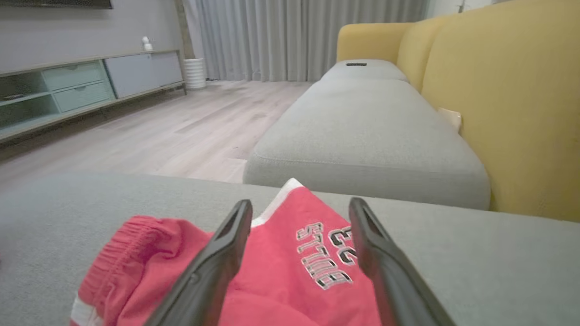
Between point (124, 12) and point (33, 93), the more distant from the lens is point (124, 12).
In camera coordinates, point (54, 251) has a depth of 0.8 feet.
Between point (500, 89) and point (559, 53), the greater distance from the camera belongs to point (500, 89).
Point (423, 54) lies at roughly 4.5 feet from the camera.
